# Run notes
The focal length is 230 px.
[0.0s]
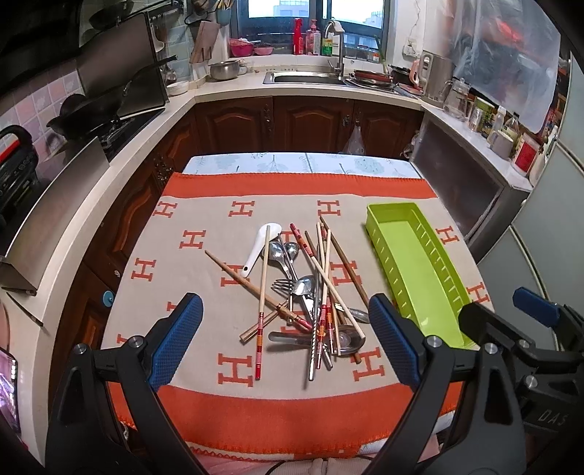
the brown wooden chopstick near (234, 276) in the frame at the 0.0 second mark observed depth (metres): 0.34
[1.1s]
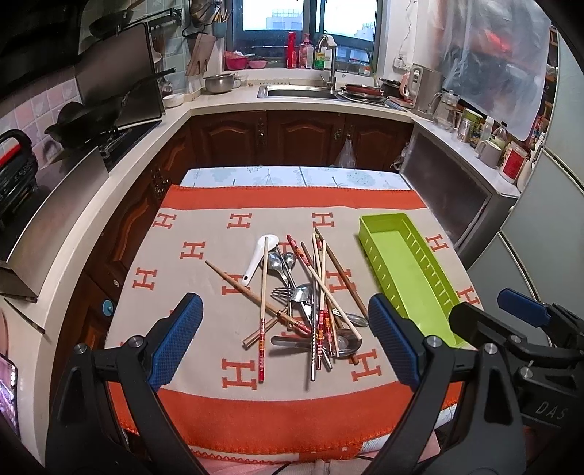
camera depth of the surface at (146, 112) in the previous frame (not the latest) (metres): 0.70
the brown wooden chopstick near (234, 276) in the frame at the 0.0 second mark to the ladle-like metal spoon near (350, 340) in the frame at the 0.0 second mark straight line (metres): 0.20
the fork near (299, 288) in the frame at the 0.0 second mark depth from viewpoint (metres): 0.32
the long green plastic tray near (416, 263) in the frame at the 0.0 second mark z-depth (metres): 0.36
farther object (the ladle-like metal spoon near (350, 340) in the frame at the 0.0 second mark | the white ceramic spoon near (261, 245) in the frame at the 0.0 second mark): white ceramic spoon
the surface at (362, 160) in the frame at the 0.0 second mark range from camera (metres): 0.60
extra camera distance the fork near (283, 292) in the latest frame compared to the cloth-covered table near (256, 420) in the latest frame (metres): 0.14
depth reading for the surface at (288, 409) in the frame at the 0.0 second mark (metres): 0.21
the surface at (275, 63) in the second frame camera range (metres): 1.21
